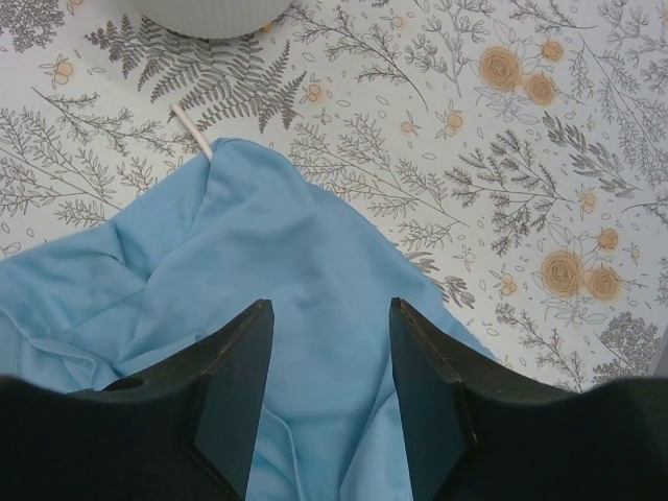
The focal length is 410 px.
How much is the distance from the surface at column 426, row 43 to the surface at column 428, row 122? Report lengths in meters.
0.068 meters
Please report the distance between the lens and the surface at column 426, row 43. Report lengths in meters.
0.337 meters
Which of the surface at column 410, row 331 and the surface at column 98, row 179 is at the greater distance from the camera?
The surface at column 98, row 179
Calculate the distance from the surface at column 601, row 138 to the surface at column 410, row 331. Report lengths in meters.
0.353 meters
